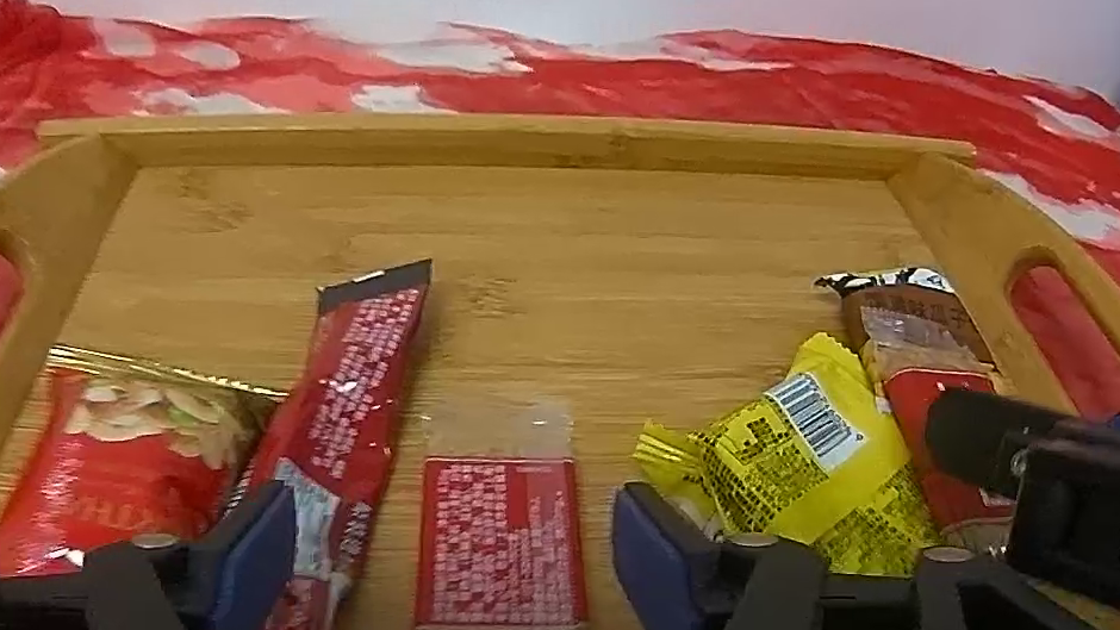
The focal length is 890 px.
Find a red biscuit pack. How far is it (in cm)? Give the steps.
Pixel: (499, 559)
Opposite edges: (420, 531), (580, 538)
Span in the image = sqrt((580 - 420)^2 + (538 - 531)^2) = 160 px
True span: about 3.6 cm
Depth = focal length * true span / span in the image = 890 * 3.6 / 160 = 20.0 cm
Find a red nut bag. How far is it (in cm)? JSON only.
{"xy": [122, 475], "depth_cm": 16.6}
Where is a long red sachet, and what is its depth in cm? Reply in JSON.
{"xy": [348, 416], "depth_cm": 21.2}
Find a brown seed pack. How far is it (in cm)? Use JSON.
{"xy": [943, 310], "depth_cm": 23.9}
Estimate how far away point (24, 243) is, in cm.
26.1
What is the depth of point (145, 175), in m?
0.323
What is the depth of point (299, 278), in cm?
27.5
